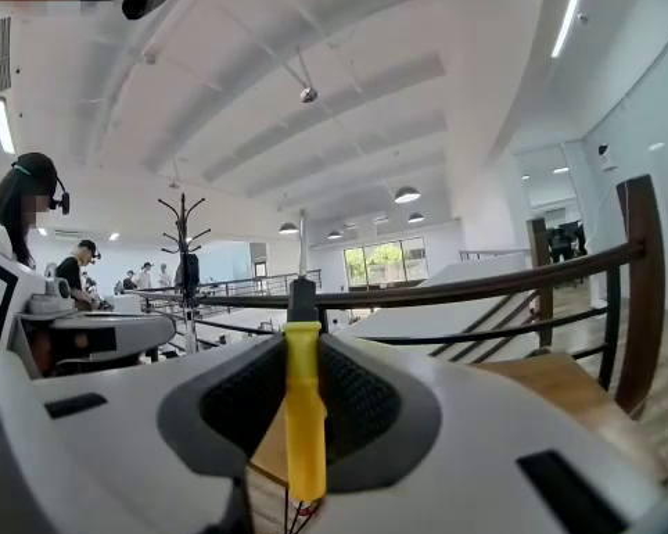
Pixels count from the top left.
shallower of point (165, 143) and point (305, 164): point (165, 143)
point (387, 142) depth estimate: 4.21 meters
nearer of point (351, 183) and point (358, 136): point (358, 136)
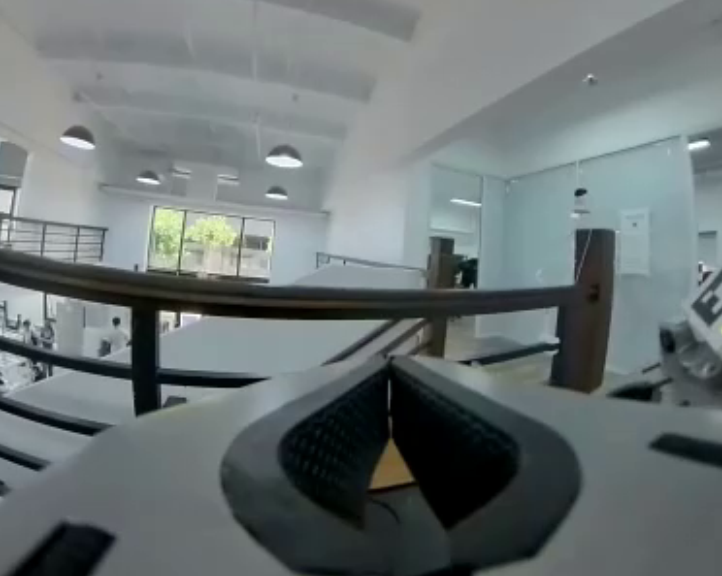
shallower of point (567, 117) and point (321, 160): point (567, 117)
point (387, 206) depth estimate: 4.00 meters
nearer of point (579, 377) and point (160, 154): point (579, 377)
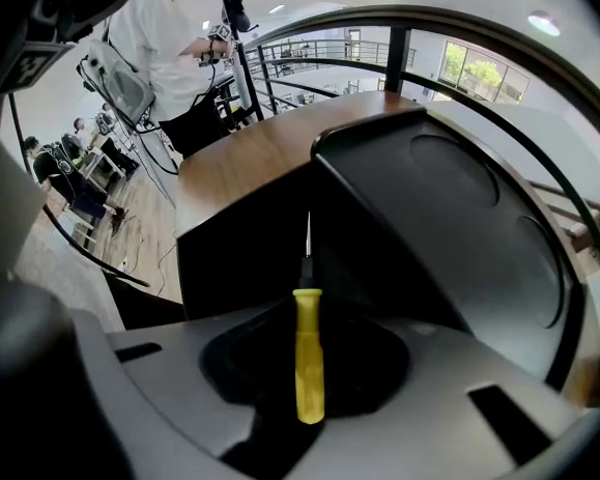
shallower of point (378, 97) and point (243, 167): point (243, 167)
point (192, 176) depth estimate: 0.24 meters
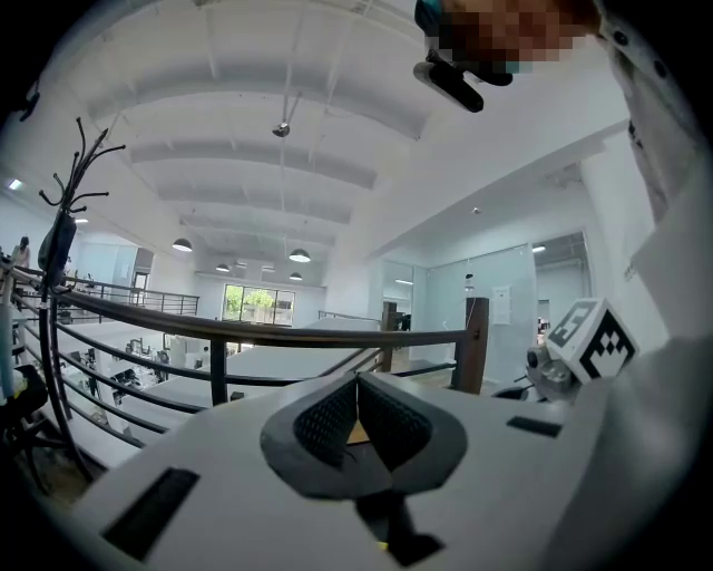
shallower of point (347, 141) and point (261, 173): point (347, 141)
point (314, 183) depth estimate: 3.39 meters
